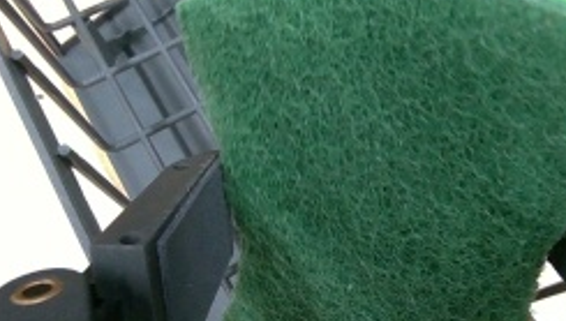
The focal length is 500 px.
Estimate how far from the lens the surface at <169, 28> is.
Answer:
roughly 0.207 m
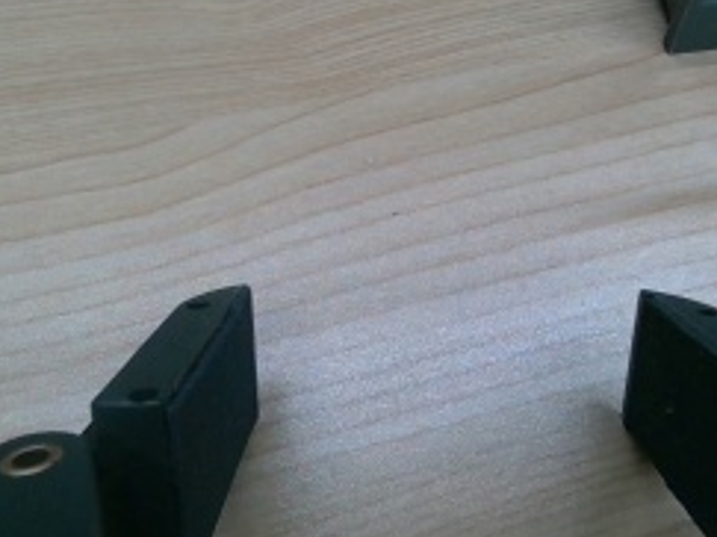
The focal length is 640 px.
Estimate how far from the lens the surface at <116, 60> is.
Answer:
roughly 0.154 m
